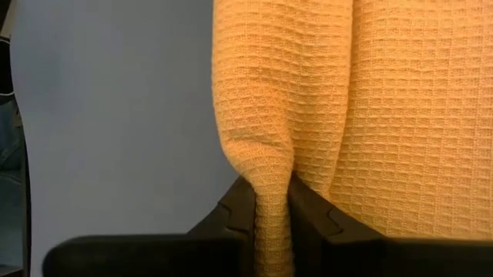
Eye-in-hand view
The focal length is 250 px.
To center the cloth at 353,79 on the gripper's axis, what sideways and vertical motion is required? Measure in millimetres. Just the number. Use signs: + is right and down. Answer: (33, -43)
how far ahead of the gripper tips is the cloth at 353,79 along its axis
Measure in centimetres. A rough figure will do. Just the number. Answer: 1
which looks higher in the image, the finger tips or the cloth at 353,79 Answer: the cloth at 353,79
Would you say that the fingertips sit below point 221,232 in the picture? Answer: no
